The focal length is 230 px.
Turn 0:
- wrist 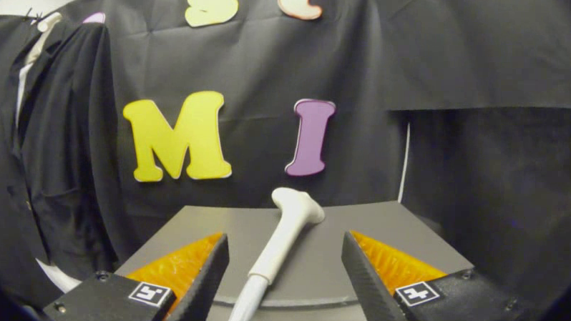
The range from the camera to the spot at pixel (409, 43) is 495 mm.
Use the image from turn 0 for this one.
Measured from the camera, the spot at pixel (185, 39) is 622 mm away.
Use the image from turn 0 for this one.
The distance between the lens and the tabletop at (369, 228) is 387 mm.
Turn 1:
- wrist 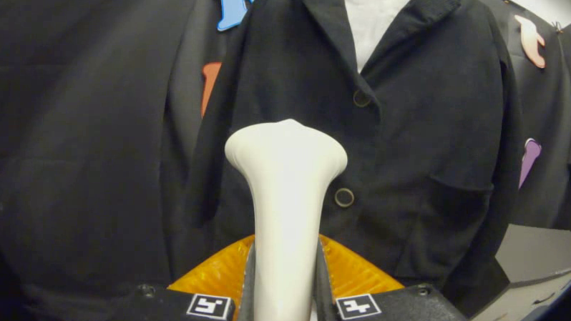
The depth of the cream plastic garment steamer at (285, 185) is 125 mm.
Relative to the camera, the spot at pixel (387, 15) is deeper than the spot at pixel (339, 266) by 118 mm.
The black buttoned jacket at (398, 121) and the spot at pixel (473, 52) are 163 mm apart.
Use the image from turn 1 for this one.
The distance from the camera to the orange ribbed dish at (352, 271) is 98 mm.
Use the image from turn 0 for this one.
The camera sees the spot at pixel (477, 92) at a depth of 328 mm.
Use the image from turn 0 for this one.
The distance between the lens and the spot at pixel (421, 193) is 648 mm.
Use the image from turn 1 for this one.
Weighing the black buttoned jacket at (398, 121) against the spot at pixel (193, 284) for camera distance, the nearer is the spot at pixel (193, 284).
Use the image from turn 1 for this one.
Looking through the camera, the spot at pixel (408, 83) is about 221 mm away.
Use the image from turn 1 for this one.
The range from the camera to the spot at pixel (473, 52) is 185 mm.
